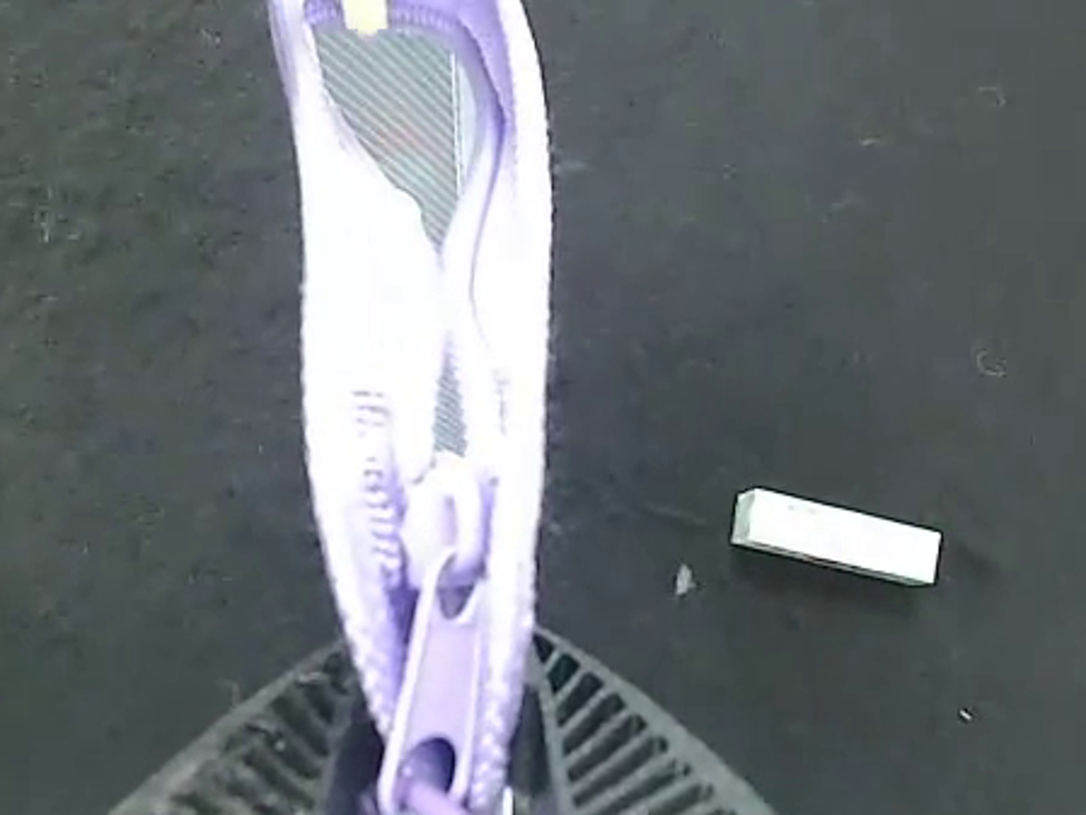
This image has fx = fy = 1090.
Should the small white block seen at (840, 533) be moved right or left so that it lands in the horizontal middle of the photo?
left
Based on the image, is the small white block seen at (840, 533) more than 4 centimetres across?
no
